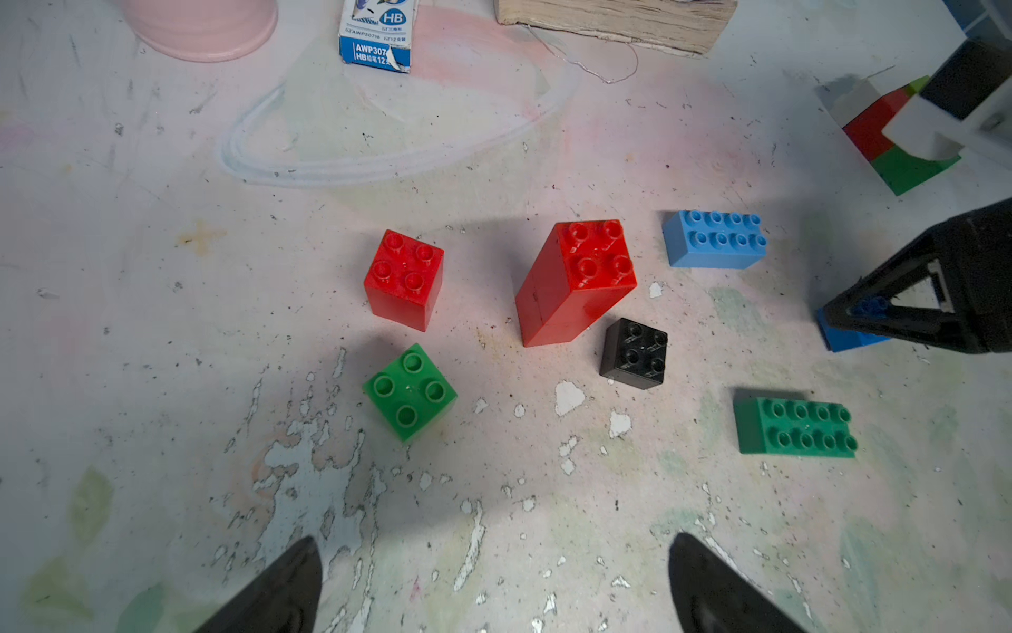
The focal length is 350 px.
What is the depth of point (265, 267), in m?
0.21
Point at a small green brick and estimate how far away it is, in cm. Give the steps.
Position in the image: (409, 391)
Edge pixels: (382, 414), (438, 371)
Span in pixels = √((438 − 382)² + (414 − 371)²) = 71 px
Actual span ≈ 3.1 cm
Depth = focal length × actual span ÷ span in pixels = 350 × 3.1 ÷ 71 = 15.3 cm
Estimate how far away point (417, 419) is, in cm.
15.6
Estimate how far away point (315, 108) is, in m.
0.24
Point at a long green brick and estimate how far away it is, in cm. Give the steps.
Position in the image: (794, 428)
Edge pixels: (736, 424), (849, 429)
Span in pixels = √((849 − 736)² + (429 − 424)²) = 113 px
Actual span ≈ 7.0 cm
Depth = focal length × actual span ÷ span in pixels = 350 × 7.0 ÷ 113 = 21.7 cm
